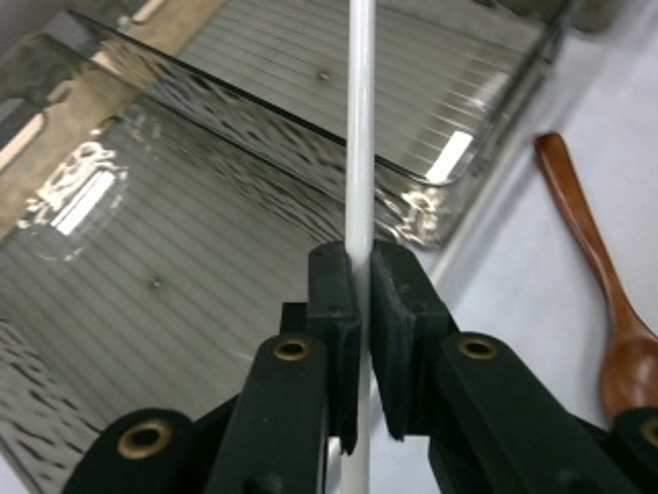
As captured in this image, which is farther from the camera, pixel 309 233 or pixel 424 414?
pixel 309 233

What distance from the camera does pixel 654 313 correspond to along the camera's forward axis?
0.706ft

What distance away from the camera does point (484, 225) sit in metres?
0.247

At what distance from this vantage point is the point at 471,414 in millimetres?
57

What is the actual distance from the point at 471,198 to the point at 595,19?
0.468 feet

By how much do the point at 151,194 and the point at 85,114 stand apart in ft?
0.265

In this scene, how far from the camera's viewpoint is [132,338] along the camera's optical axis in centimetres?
25.5

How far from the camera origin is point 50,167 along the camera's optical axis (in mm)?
309

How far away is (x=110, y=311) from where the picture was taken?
264 millimetres

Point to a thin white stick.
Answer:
[358, 124]

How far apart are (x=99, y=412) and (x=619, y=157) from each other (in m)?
0.320

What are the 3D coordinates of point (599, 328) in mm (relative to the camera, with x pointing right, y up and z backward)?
(131, -39, -217)

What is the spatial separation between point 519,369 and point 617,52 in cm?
29.2

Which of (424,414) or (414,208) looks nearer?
(424,414)

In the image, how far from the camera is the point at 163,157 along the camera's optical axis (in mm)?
302

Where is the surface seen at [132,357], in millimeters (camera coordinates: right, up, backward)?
(-112, -63, -251)

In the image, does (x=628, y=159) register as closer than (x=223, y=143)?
Yes

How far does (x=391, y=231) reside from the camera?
0.247m
